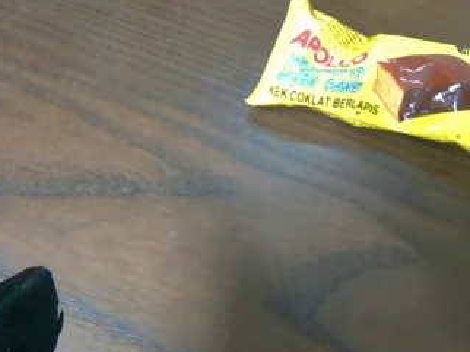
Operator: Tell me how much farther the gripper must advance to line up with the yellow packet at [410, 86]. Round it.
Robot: 11 cm.
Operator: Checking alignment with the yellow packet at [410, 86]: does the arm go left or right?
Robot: Right.
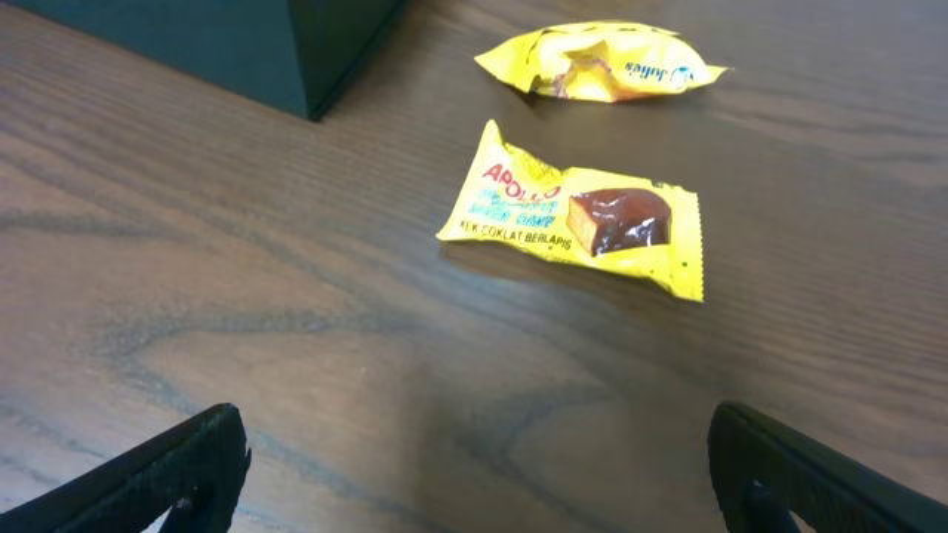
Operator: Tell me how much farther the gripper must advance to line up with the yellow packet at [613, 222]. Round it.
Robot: 11 cm.
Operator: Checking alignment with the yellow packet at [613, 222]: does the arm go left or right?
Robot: Right.
